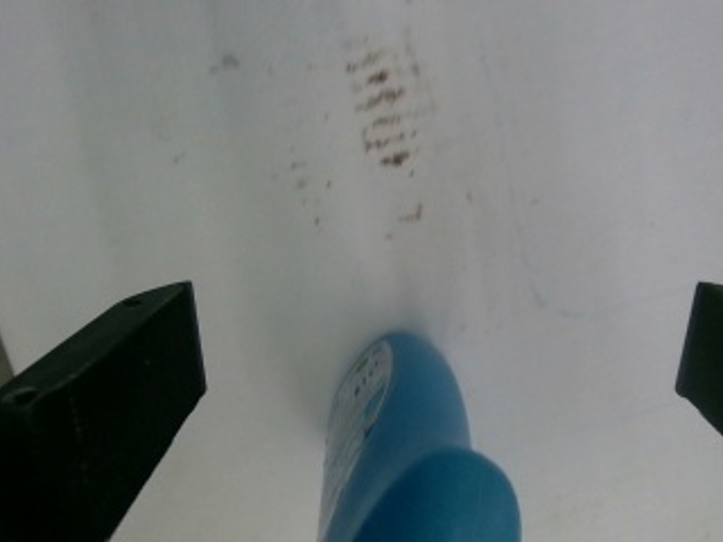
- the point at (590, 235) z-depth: 28.3 cm
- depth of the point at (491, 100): 27.1 cm
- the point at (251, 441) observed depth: 29.6 cm
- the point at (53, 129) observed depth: 27.1 cm
